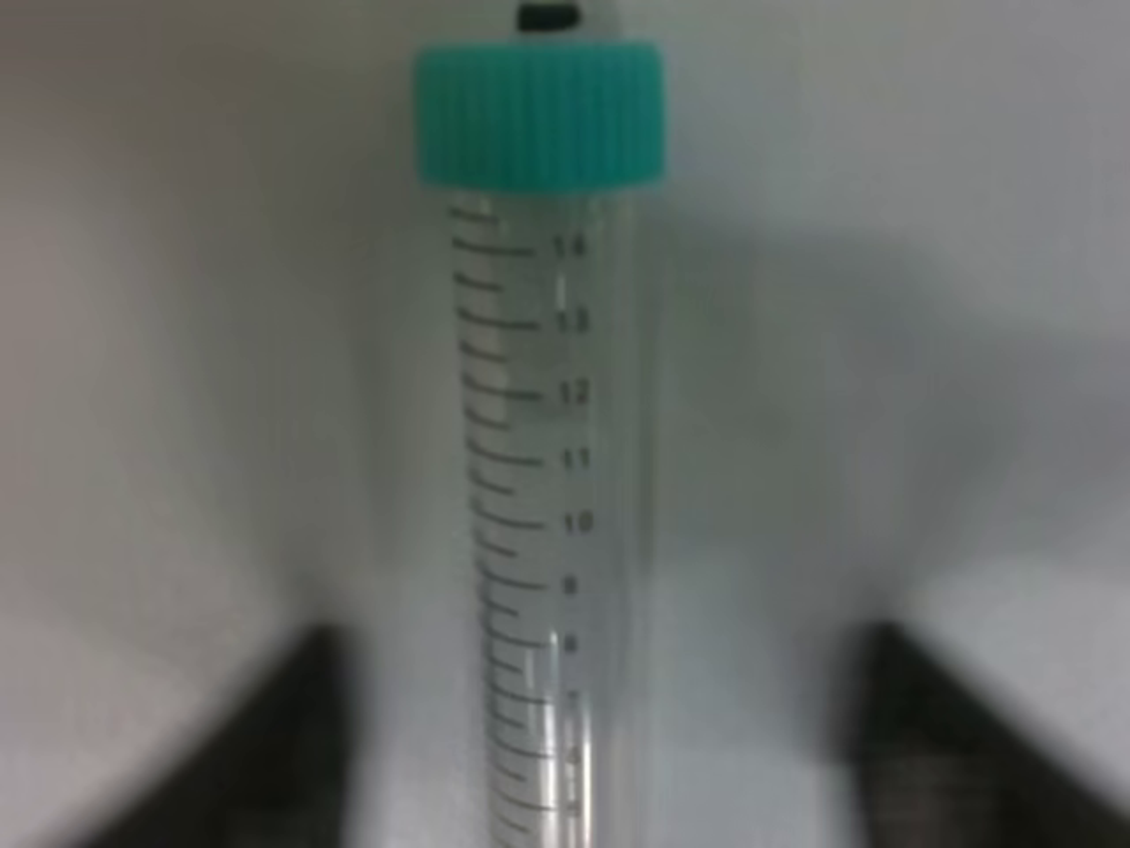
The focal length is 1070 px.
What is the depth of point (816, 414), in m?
0.11
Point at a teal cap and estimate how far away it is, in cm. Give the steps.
Pixel: (523, 119)
Opposite edges: (415, 117), (662, 117)
Size in pixels = 662 − 415 = 247 px
Actual size ≈ 2.1 cm
Depth = focal length × actual size / size in pixels = 1070 × 2.1 / 247 = 9.1 cm
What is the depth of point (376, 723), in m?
0.13
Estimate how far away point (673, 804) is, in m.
0.13
